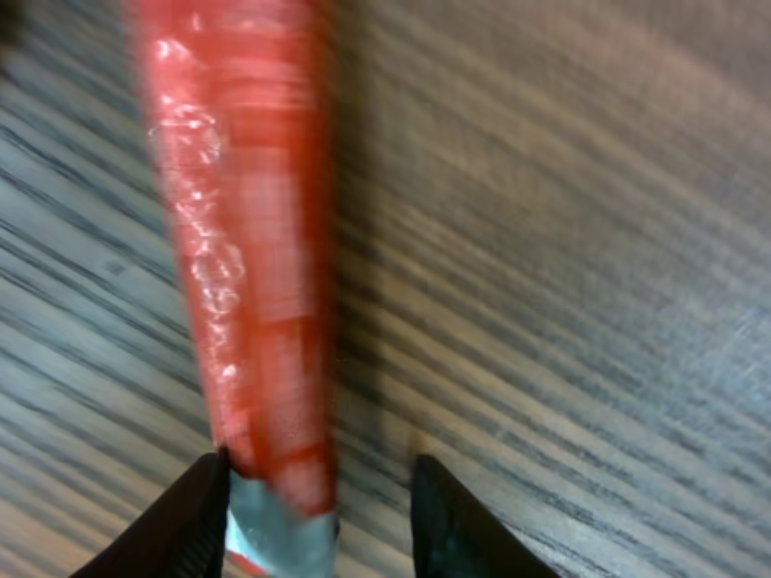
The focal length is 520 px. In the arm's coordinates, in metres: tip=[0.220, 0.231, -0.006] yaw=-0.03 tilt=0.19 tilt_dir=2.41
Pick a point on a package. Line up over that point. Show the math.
Package: at (233, 55)
Spot straight below the gripper: (318, 479)
Offset right in the picture ≈ -0.011 m
Offset up in the picture ≈ 0.071 m
Picture right, in the arm's axes = (cos(yaw), sin(yaw)) = (cos(-0.03), sin(-0.03)) = (1.000, -0.030)
Picture up, in the arm's axes = (-sin(yaw), cos(yaw)) = (0.030, 1.000)
Move = offset right * picture right + offset up * picture up = -0.011 * (1.000, -0.030) + 0.071 * (0.030, 1.000) = (-0.009, 0.071) m
Target = tip + move = (0.220, 0.231) + (-0.009, 0.071) = (0.211, 0.302) m
Distance to move = sqrt((-0.009)^2 + 0.071^2) = 0.072 m
Already lined up (within 0.02 m)? 0.072 >= 0.02, so no
